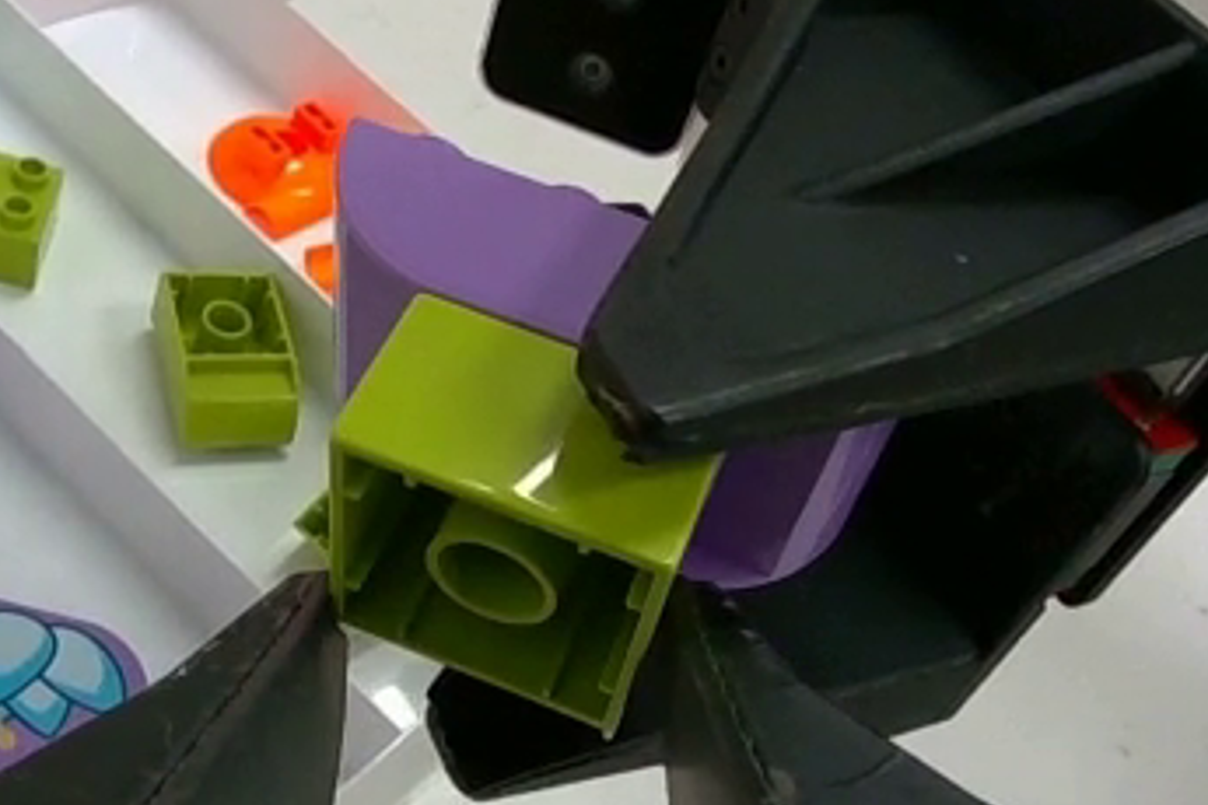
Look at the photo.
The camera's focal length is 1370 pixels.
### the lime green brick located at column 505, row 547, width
Approx. 33 mm.

